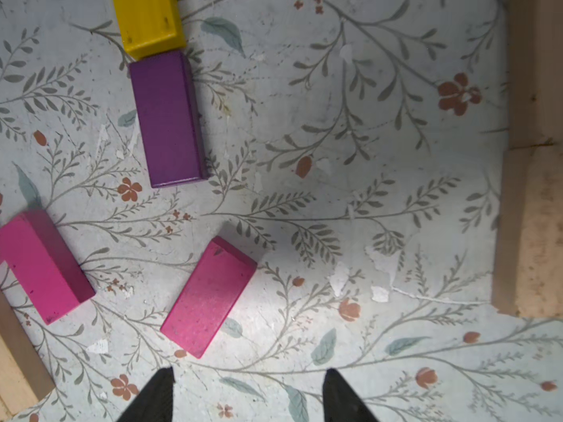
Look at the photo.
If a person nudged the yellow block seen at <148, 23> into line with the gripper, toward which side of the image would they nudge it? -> right
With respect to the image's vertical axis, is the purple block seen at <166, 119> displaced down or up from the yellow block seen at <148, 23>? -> down
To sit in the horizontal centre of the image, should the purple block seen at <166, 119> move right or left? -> right
